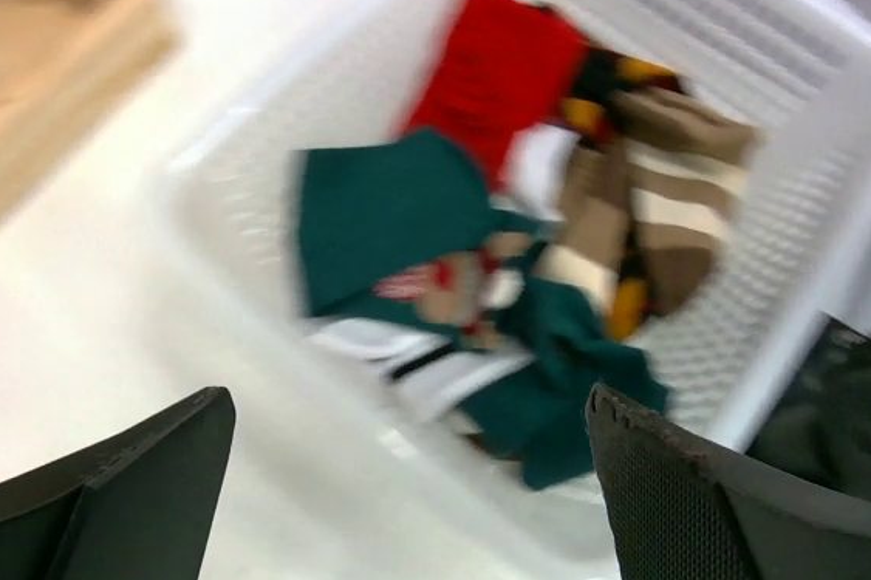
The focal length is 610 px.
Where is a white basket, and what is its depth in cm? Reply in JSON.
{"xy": [774, 53], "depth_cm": 35.0}
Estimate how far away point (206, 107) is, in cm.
39.9
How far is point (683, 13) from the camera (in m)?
0.367
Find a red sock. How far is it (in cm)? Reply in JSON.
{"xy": [512, 56], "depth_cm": 34.6}
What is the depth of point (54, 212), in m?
0.365
